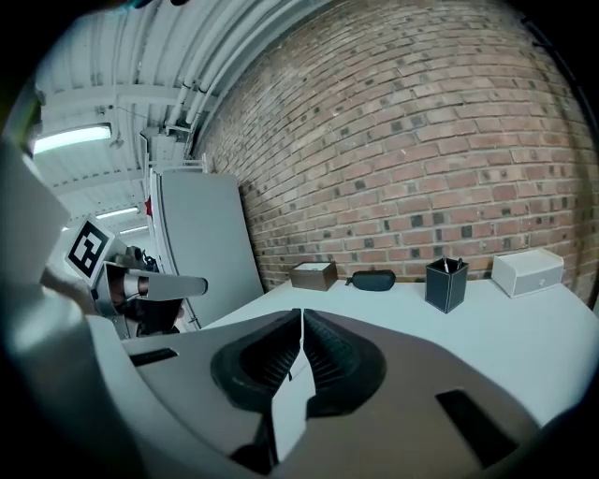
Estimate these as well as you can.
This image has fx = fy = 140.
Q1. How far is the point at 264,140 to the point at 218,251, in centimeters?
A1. 73.7

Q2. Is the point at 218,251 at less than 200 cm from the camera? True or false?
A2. true

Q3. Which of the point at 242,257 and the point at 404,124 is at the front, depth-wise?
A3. point at 404,124

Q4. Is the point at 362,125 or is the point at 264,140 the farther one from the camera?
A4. point at 264,140

